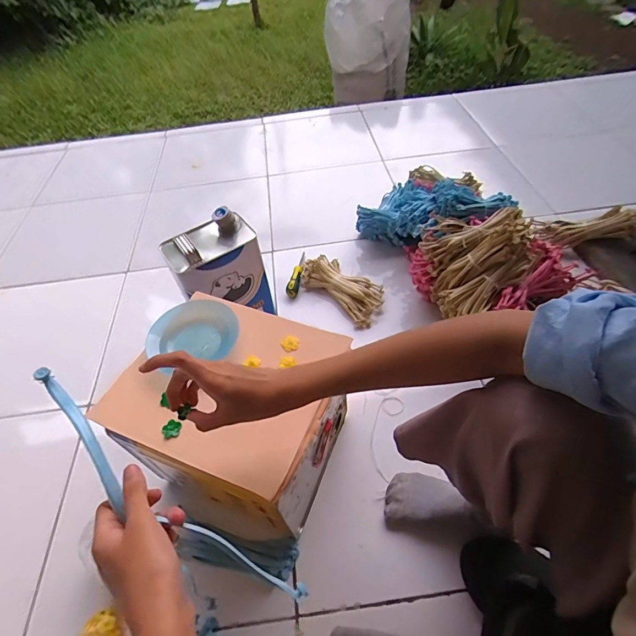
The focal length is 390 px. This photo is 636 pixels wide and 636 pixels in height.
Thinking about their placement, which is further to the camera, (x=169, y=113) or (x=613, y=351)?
(x=169, y=113)

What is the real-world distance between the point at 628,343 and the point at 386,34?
170.8 cm

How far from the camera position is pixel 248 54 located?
239.2 centimetres

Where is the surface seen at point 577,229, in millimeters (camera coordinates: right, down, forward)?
(598, -204, 890)

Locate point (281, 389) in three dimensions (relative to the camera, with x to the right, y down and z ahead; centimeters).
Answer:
(-3.6, 7.0, 38.1)

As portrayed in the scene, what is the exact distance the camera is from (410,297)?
100.1 centimetres

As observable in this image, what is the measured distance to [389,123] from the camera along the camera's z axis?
152.5 centimetres

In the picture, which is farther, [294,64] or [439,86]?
[294,64]

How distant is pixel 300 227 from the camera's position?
1.574m

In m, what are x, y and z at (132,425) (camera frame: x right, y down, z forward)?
(-0.231, 0.134, 0.482)

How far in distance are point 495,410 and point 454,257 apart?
0.520 meters

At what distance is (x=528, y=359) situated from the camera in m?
0.290

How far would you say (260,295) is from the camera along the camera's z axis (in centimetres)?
82.4

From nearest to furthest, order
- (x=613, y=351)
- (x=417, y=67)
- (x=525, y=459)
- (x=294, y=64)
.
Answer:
1. (x=613, y=351)
2. (x=525, y=459)
3. (x=417, y=67)
4. (x=294, y=64)

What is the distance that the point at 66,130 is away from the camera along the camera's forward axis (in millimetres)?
2017

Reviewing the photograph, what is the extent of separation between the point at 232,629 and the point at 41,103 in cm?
271.1

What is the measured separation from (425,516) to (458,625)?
5.35 inches

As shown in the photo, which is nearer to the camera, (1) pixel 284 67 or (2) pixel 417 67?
(2) pixel 417 67

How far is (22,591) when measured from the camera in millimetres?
635

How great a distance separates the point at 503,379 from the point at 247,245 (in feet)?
1.684

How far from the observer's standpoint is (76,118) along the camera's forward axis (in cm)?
207.6

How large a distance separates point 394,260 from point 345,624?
74.7cm

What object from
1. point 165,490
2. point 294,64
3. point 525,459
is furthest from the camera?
point 294,64
